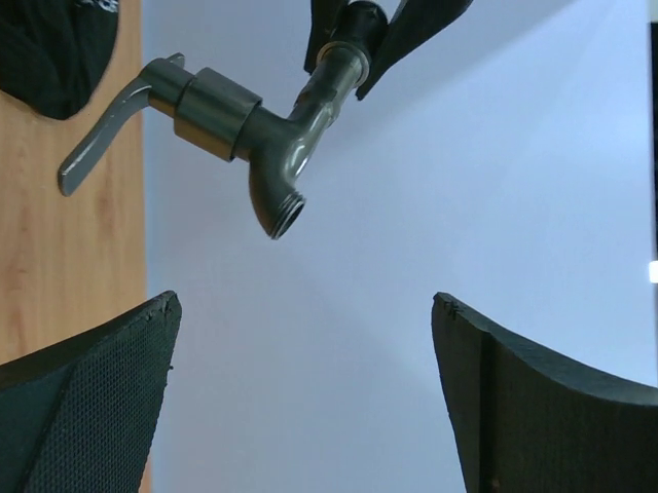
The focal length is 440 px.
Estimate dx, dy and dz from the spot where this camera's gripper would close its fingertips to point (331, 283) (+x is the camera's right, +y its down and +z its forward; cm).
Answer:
(1.2, 4.8, 63.7)

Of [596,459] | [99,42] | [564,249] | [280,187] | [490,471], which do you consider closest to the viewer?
[596,459]

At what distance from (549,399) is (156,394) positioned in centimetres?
10.4

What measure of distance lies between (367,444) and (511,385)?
2.541 feet

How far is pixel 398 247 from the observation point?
0.797m

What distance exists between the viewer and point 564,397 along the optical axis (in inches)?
2.67

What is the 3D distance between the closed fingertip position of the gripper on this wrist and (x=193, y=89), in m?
0.088

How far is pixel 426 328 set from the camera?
0.800 meters

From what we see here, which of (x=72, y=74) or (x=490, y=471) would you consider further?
(x=72, y=74)

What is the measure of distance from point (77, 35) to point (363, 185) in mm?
482

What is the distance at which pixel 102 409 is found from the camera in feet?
0.315

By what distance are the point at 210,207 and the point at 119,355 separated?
2.263 ft

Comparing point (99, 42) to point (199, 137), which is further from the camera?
point (99, 42)

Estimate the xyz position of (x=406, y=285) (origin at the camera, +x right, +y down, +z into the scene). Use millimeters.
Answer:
(140, 69, 798)

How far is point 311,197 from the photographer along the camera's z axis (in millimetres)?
784

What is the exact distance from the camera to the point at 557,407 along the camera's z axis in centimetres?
7.0

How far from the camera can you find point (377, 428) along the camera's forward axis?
31.11 inches

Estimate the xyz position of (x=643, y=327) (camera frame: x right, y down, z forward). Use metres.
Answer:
(0.594, 0.152, 0.835)

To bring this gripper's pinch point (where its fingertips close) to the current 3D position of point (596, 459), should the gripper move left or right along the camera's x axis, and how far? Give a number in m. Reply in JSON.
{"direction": "right", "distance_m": 0.044}

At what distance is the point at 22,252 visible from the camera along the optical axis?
415 millimetres

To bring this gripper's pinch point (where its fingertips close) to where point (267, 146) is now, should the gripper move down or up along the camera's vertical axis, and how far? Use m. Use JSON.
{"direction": "up", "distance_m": 0.056}

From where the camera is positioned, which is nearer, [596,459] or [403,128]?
[596,459]

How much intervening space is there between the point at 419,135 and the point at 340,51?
0.628 m

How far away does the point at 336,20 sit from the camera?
0.674 ft

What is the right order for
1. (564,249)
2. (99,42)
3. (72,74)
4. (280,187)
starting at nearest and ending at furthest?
1. (280,187)
2. (72,74)
3. (99,42)
4. (564,249)

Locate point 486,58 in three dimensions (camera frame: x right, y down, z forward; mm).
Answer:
(291, -348, 811)

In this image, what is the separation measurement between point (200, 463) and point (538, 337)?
25.41 inches
